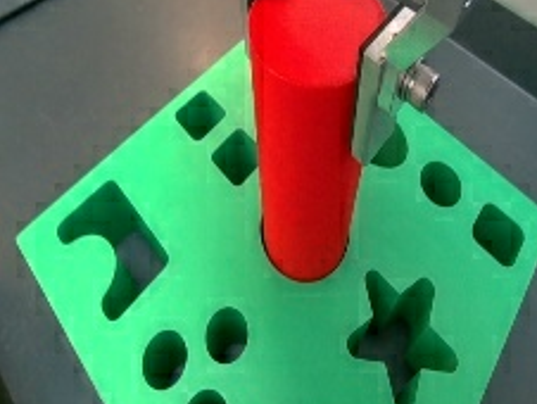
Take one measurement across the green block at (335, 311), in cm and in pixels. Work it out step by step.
Physical size ≈ 24.8 cm
Edge pixels: (63, 199), (489, 375)
Apparent size = √((489 - 63)² + (375 - 199)²) = 461 px
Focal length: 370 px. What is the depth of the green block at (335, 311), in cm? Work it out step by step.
Depth = focal length × physical size / apparent size = 370 × 24.8 / 461 = 19.9 cm
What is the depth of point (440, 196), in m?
0.257
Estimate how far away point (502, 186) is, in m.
0.235
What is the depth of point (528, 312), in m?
0.249
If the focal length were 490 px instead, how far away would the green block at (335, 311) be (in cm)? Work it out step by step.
Depth = focal length × physical size / apparent size = 490 × 24.8 / 461 = 26.4 cm
